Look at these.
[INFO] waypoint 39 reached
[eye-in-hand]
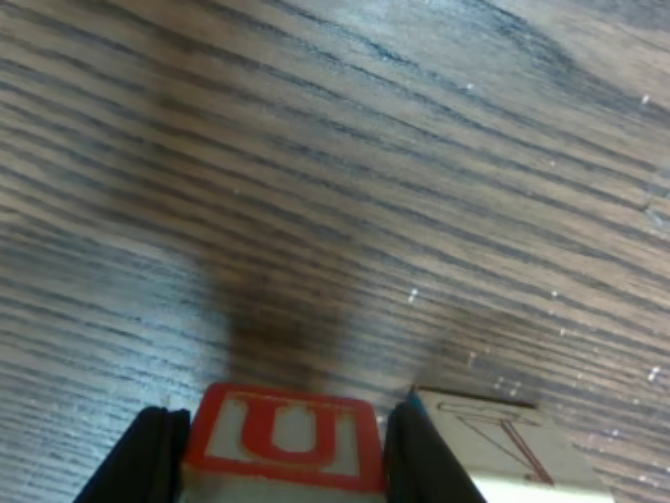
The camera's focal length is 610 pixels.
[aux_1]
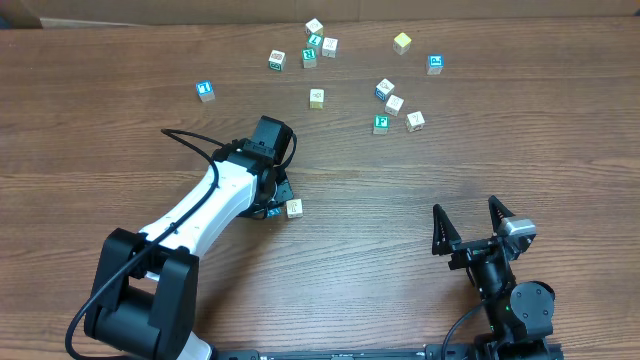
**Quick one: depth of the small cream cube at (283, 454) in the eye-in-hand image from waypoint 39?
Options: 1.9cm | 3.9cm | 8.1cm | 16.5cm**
8.1cm

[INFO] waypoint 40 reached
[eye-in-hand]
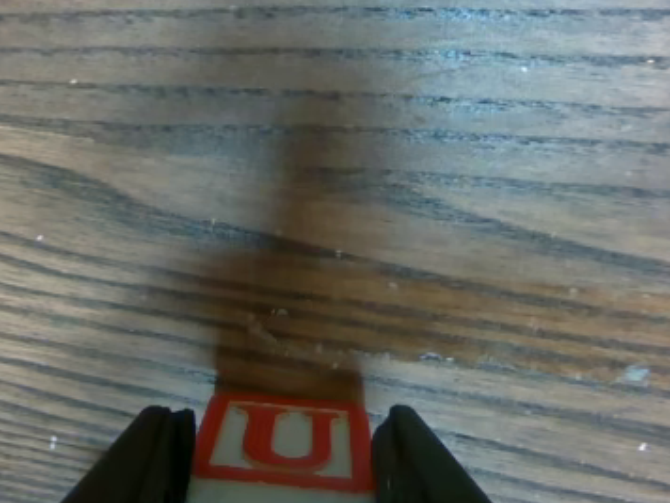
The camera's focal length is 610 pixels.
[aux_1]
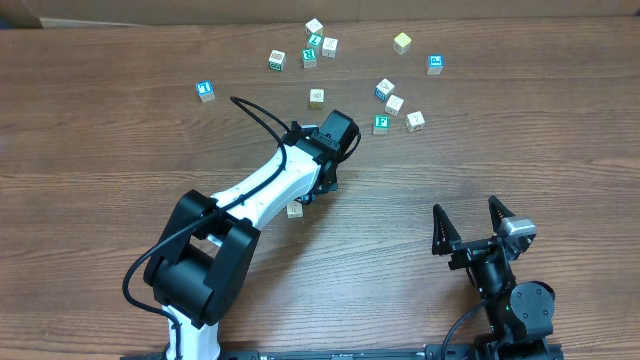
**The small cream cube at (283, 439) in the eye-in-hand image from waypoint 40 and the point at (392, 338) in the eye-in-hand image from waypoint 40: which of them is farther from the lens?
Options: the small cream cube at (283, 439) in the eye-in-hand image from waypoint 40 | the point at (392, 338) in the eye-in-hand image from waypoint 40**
the point at (392, 338) in the eye-in-hand image from waypoint 40

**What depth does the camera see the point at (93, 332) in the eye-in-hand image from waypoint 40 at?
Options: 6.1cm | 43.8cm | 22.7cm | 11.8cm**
11.8cm

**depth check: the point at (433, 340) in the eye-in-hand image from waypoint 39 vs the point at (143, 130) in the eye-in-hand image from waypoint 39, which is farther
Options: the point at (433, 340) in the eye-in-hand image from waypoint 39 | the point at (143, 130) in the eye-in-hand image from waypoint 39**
the point at (433, 340) in the eye-in-hand image from waypoint 39

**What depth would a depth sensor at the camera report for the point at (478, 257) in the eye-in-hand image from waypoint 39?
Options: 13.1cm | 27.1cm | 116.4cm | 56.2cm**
13.1cm

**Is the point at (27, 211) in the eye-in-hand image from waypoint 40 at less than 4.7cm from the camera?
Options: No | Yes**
No

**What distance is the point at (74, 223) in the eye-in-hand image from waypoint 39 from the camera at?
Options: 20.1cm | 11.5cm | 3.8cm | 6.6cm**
11.5cm

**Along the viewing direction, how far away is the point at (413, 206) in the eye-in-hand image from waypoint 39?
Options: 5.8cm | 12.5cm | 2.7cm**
12.5cm

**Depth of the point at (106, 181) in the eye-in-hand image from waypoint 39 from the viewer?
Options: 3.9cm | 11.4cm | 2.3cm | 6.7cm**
11.4cm

